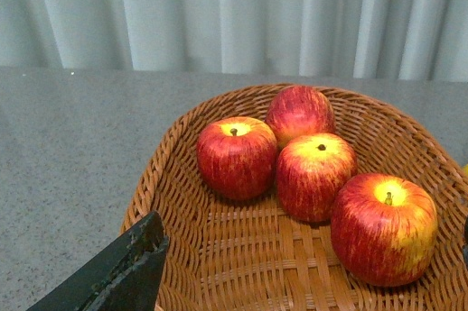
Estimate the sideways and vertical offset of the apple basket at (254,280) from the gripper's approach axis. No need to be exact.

left: 0.02 m, down: 0.14 m

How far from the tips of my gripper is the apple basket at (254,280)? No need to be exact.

0.17 m

